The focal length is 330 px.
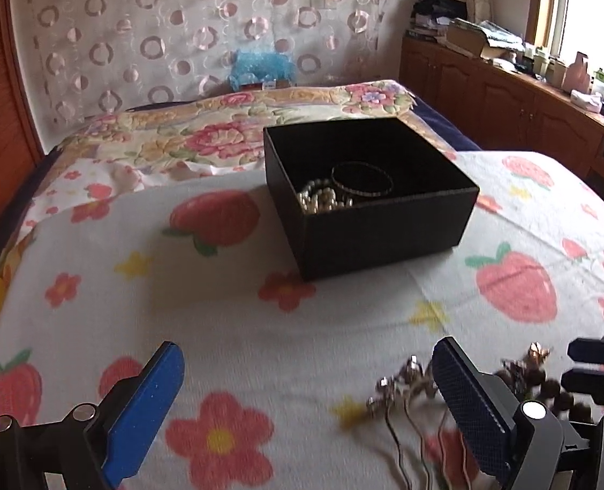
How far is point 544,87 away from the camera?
3.494 feet

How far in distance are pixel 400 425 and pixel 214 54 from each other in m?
2.062

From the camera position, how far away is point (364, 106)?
122.7cm

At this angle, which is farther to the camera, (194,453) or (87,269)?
(87,269)

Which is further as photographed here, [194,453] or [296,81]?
[296,81]

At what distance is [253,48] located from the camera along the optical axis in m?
1.739

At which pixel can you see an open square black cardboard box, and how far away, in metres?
(385, 231), 0.200 metres

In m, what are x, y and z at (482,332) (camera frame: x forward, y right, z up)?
(0.183, 0.115, -0.056)

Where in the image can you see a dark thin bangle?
[362,178]

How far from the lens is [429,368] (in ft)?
0.523

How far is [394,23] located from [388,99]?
105.7 cm

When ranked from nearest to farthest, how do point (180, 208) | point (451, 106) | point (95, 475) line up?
point (95, 475) → point (180, 208) → point (451, 106)

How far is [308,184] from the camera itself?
28.6 cm

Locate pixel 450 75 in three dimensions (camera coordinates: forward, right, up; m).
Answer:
(1.592, 0.852, 0.994)

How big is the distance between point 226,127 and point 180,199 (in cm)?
88.7

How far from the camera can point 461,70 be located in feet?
4.887

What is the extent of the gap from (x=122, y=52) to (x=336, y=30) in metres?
1.300

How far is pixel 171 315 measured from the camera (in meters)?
0.194

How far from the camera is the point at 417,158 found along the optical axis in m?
0.264
